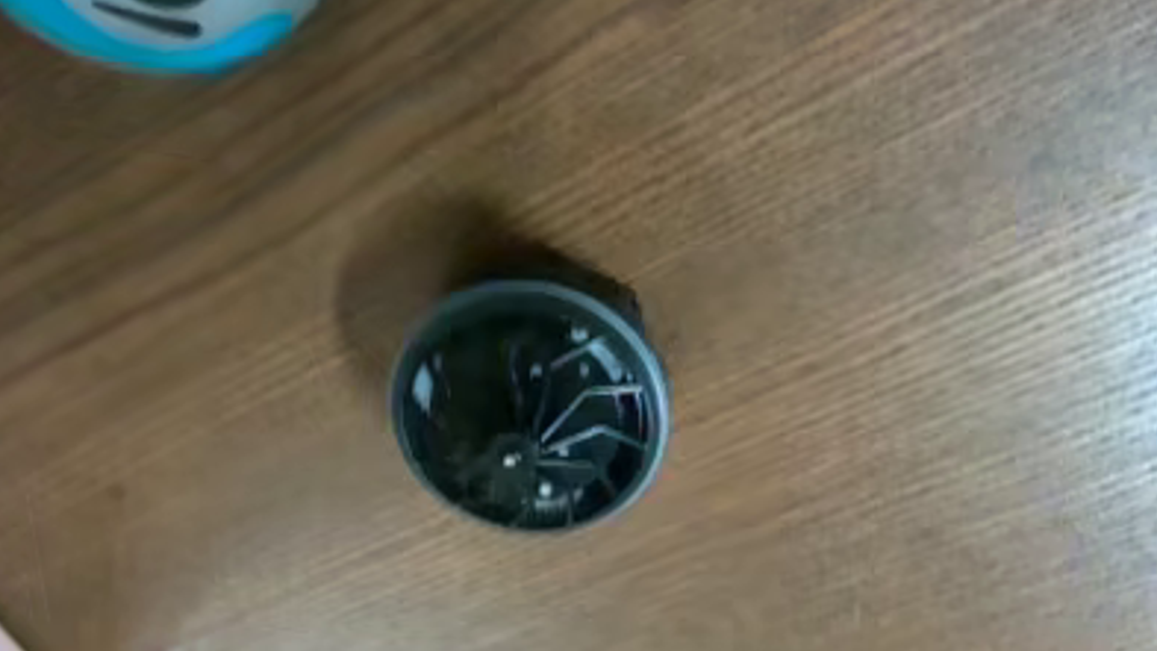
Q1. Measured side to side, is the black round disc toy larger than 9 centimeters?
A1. No.

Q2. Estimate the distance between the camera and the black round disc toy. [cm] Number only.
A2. 17.3

